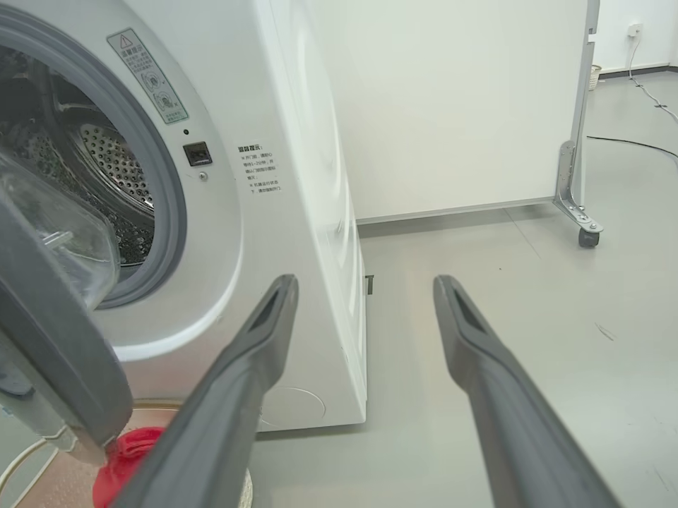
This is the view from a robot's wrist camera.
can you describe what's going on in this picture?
a gripper with two grey fingers is pointed at the floor next to a white front-loading washing machine with its door open. something red is sitting low down under the open door. behind it there's a large white board on a wheeled stand, and some cables run along the pale floor.

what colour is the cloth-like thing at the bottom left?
it's red.

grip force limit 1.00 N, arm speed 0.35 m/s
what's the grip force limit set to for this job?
1.00 N

Give me the range from the camera to pixel [520, 46]. [mm] Roughly is fine. Answer in a sentence.
The camera sees pixel [520, 46] at a depth of 729 millimetres.

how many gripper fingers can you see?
there are two gripper fingers.

